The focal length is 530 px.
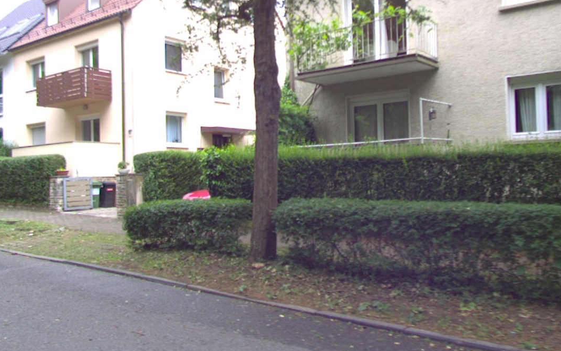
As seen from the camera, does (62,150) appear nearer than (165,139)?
Yes

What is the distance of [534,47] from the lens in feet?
36.3

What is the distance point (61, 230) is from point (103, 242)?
2324mm

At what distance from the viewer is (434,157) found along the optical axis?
30.7ft

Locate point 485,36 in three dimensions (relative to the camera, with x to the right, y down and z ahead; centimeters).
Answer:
(462, -303, 1169)

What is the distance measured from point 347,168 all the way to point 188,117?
39.9ft

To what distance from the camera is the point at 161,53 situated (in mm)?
20419

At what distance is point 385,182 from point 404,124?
149 inches

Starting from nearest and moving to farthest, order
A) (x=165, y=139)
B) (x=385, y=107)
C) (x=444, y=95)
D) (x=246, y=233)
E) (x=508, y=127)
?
(x=246, y=233)
(x=508, y=127)
(x=444, y=95)
(x=385, y=107)
(x=165, y=139)

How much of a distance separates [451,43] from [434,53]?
17.1 inches

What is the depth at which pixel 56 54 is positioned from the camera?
2261cm

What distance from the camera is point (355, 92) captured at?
13779 millimetres

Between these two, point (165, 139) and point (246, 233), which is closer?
point (246, 233)

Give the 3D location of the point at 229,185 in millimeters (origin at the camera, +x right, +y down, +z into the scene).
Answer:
(-1204, 229, 12434)

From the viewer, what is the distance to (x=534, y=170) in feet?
27.4

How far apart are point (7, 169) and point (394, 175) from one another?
14.8 m

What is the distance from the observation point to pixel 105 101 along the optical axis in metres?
20.4

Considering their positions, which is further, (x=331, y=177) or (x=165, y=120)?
(x=165, y=120)

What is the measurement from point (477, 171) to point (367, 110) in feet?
17.4

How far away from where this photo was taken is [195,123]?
21.8m

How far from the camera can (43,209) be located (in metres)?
17.8

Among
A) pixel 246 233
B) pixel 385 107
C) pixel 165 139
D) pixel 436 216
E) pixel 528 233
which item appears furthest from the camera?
pixel 165 139

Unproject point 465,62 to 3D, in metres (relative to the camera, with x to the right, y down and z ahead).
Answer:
(4.26, -2.53, 11.99)
